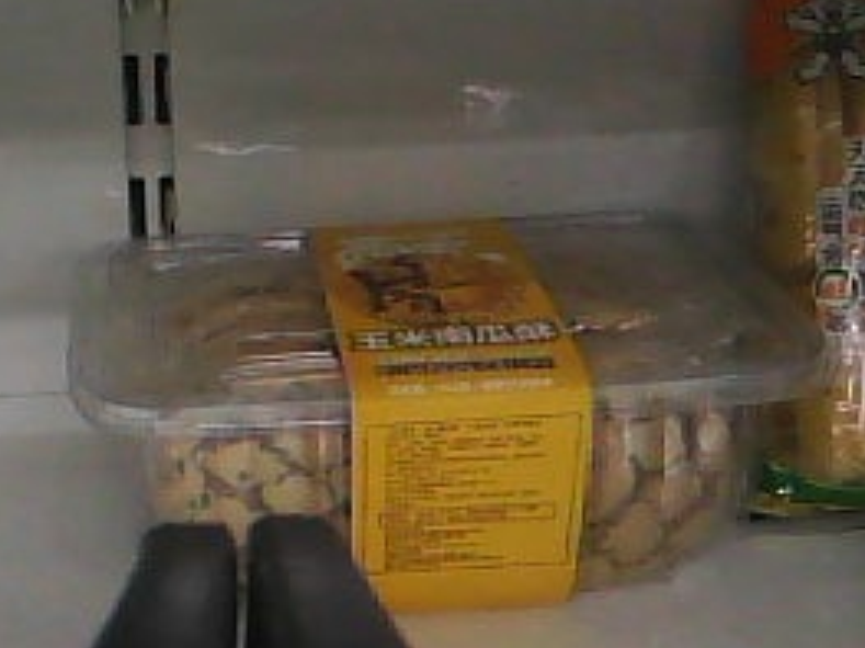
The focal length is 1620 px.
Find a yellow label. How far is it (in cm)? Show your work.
Location: (468, 376)
Endpoints: (353, 426), (591, 394)
Apparent span = sqrt((591 - 353)**2 + (426 - 394)**2) = 240 px
Real span ~ 7.2 cm
Distance from the camera = focal length * real span / apparent span = 1620 * 7.2 / 240 = 48.6 cm
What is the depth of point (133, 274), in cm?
59.7
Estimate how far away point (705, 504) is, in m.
0.531
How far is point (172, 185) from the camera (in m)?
0.637
